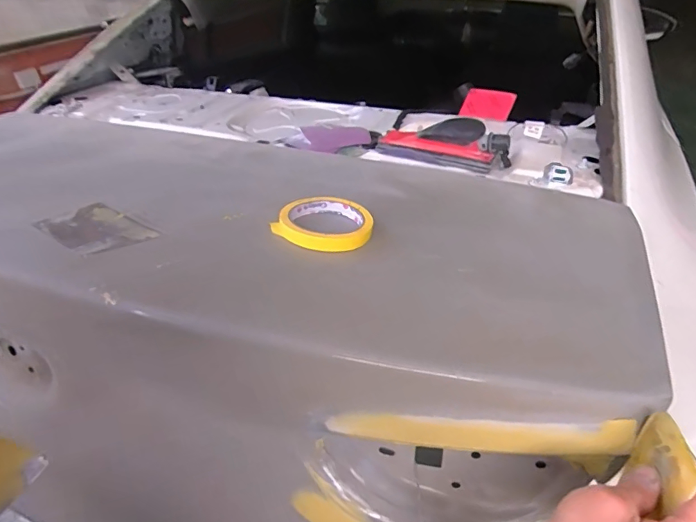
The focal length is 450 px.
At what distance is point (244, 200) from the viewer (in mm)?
537

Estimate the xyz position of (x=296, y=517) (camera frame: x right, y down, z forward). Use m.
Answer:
(-0.048, 0.241, 0.418)

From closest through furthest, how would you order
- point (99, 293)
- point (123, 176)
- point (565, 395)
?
1. point (565, 395)
2. point (99, 293)
3. point (123, 176)

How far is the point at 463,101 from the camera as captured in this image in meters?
0.97

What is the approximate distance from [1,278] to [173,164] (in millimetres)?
281

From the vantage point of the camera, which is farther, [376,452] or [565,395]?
[376,452]

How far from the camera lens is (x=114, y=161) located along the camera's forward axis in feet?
2.11

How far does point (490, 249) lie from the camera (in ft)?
1.53

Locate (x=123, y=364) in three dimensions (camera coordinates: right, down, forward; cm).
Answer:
(-19.6, 9.1, 39.0)

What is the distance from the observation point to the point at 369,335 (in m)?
0.34

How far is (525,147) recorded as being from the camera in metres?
0.78

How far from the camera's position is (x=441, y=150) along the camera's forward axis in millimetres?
720

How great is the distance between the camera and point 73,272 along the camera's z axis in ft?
1.27

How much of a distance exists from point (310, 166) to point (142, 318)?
34.7cm

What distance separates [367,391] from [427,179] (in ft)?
1.11

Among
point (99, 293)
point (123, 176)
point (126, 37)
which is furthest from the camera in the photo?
point (126, 37)

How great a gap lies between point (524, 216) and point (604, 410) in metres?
0.25

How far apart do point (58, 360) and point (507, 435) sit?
0.43m

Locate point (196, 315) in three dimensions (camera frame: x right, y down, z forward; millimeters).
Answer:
(-117, 42, 345)

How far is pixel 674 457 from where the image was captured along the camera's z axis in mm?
297

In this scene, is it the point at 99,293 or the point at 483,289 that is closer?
the point at 99,293

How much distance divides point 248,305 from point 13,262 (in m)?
0.22

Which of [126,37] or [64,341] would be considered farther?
[126,37]
